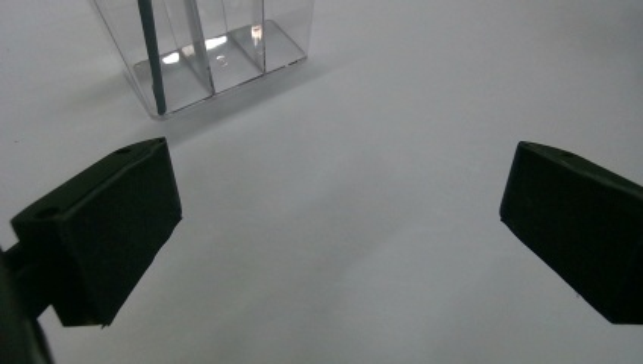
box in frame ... Yes
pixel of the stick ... column 152, row 52
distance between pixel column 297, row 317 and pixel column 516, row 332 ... 11.6 centimeters
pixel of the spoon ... Not in frame
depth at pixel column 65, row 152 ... 19.6 centimeters
